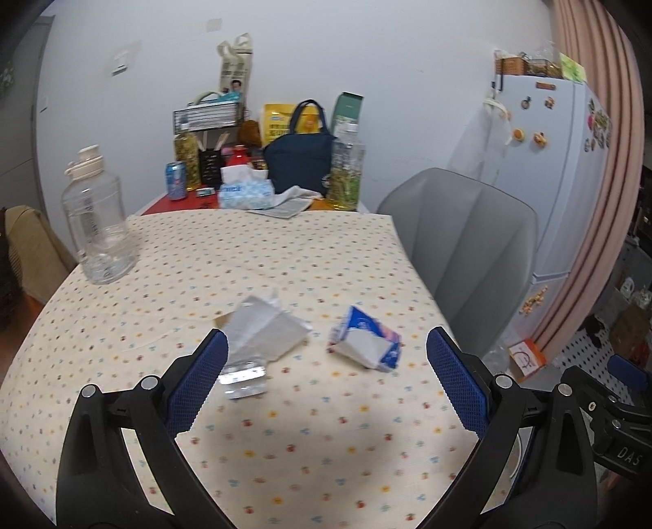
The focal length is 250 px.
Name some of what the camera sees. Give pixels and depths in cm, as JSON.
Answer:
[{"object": "table", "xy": [285, 261], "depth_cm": 42.2}]

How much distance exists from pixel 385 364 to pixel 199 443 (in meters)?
0.20

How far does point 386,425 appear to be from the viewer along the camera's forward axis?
0.20m

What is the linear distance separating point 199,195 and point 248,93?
48.2 centimetres

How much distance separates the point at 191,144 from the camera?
66.7 cm

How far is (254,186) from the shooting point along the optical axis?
58.7cm

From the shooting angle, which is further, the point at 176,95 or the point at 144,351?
the point at 176,95

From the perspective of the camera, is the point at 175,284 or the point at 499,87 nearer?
the point at 175,284

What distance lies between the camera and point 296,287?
0.36 meters

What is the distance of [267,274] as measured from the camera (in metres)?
0.39

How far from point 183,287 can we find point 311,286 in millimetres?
197

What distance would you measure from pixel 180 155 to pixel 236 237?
455mm

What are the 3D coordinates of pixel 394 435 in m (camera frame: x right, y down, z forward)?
(0.064, 0.165, 0.187)

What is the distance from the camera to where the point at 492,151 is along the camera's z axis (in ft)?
2.99

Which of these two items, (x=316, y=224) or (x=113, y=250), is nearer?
(x=113, y=250)

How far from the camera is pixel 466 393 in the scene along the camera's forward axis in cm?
6.8

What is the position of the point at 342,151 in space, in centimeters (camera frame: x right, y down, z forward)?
(4.3, -27.3, 58.8)

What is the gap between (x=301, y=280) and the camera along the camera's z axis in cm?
38.2
